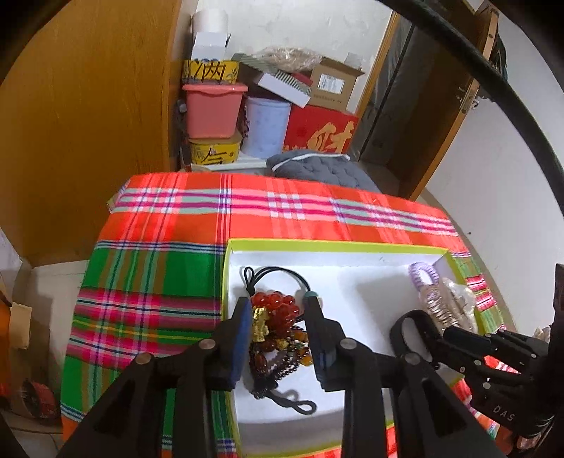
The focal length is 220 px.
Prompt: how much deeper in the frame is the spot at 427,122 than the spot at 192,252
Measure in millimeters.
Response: 1102

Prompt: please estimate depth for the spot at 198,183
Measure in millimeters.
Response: 246

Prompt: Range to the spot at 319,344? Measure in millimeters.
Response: 80

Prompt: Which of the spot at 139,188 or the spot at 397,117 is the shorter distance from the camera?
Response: spot at 139,188

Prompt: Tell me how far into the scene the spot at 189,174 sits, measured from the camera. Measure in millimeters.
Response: 255

